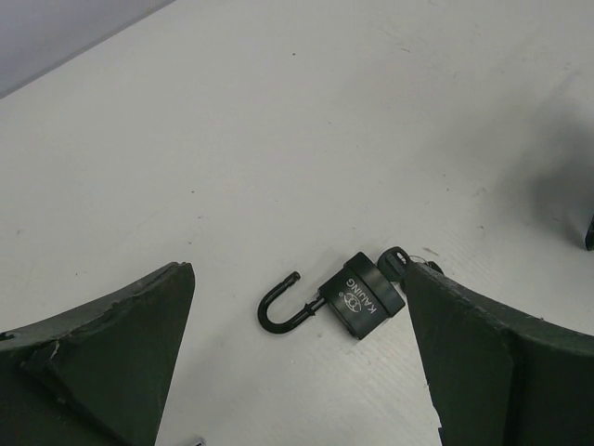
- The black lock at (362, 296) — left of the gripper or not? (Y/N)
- N
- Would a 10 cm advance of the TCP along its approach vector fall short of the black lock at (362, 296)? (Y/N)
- N
